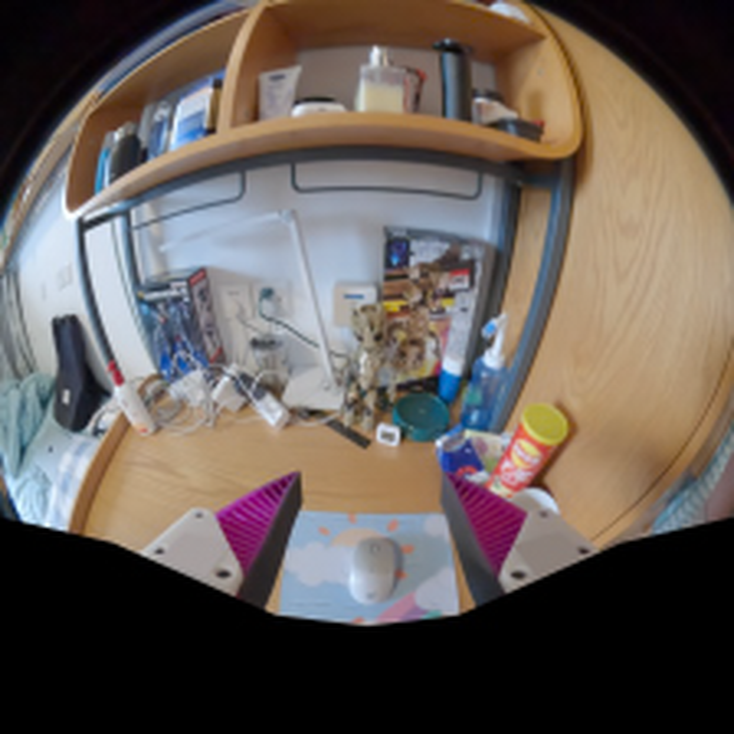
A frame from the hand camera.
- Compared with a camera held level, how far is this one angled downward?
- About 37 degrees.
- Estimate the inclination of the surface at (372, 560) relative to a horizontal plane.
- About 16 degrees.
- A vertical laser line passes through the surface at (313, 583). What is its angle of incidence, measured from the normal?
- About 1 degree.
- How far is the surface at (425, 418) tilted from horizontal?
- About 5 degrees.
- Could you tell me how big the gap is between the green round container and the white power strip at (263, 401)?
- About 0.210 metres.
